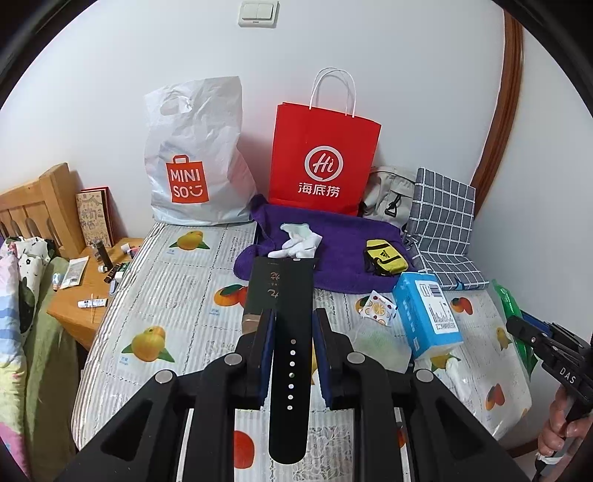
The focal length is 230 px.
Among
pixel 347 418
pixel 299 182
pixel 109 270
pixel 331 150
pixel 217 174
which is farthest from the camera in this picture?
pixel 109 270

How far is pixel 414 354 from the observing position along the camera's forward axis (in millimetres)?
318

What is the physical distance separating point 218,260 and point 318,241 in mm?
199

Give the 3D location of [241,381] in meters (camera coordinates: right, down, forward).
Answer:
(-0.018, 0.044, 0.071)

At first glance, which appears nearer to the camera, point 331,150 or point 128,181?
point 331,150

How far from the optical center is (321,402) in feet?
0.847

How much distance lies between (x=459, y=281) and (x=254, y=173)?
602 millimetres

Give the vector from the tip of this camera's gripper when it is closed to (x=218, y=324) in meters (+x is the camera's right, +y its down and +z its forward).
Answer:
(-0.112, 0.068, 0.195)

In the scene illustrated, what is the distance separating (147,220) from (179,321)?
51.3cm

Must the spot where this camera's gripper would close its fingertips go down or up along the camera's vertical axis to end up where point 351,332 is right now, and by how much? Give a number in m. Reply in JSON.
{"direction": "down", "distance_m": 0.087}

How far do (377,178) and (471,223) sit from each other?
336 millimetres

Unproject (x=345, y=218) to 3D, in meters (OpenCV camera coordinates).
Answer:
(0.132, -0.095, 0.547)

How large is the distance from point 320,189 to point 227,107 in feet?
0.916

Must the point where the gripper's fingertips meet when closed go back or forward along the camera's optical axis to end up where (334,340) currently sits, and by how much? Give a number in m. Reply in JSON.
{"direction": "back", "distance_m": 0.041}

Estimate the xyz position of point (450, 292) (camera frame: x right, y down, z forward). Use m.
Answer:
(0.385, 0.085, 0.452)

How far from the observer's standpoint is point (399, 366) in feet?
0.992

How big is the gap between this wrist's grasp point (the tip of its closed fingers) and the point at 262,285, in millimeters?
193

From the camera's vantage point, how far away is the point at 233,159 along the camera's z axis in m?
0.391

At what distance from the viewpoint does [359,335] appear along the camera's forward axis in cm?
34.6

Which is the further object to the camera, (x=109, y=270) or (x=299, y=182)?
(x=109, y=270)

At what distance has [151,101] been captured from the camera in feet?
0.955

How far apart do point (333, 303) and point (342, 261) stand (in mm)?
112

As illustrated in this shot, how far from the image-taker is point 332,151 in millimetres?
446

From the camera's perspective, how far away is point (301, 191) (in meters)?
0.513

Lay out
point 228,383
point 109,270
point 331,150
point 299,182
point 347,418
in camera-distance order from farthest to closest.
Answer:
point 109,270 → point 299,182 → point 331,150 → point 347,418 → point 228,383

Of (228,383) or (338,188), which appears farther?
(338,188)

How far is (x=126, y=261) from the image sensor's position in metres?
0.588
